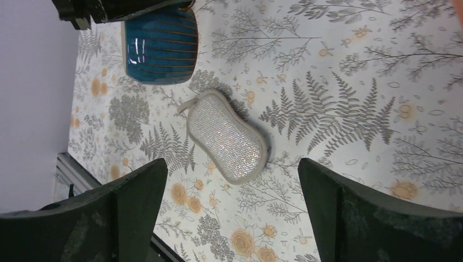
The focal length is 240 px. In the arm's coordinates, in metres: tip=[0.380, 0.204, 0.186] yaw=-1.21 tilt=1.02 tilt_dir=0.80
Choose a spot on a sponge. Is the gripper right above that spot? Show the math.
Sponge: pixel (226, 143)
Going straight down, the gripper lands at: (313, 148)
Gap right in the image ~ -0.120 m
Gap up in the image ~ 0.006 m
Image right, in the arm's axes = (cos(yaw), sin(yaw)) = (cos(-1.21), sin(-1.21)) = (0.353, -0.936)
Image up, in the arm's axes = (-sin(yaw), cos(yaw)) = (0.936, 0.353)
Move = gap right * image right + gap up * image up = -0.120 * (0.353, -0.936) + 0.006 * (0.936, 0.353) = (-0.037, 0.114) m
Target = tip + move = (0.380, 0.204) + (-0.037, 0.114) = (0.343, 0.318) m
Distance to move = sqrt((-0.037)**2 + 0.114**2) = 0.120 m
Lined up (within 0.02 m)? 0.120 >= 0.02, so no
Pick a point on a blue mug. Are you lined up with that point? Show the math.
Blue mug: pixel (161, 46)
Going straight down, the gripper lands at: (313, 148)
Gap right in the image ~ -0.078 m
Gap up in the image ~ 0.093 m
Image right, in the arm's axes = (cos(yaw), sin(yaw)) = (cos(-1.21), sin(-1.21)) = (0.353, -0.936)
Image up, in the arm's axes = (-sin(yaw), cos(yaw)) = (0.936, 0.353)
Move = gap right * image right + gap up * image up = -0.078 * (0.353, -0.936) + 0.093 * (0.936, 0.353) = (0.060, 0.106) m
Target = tip + move = (0.380, 0.204) + (0.060, 0.106) = (0.440, 0.310) m
Distance to move = sqrt(0.060**2 + 0.106**2) = 0.122 m
Lined up (within 0.02 m)? 0.122 >= 0.02, so no
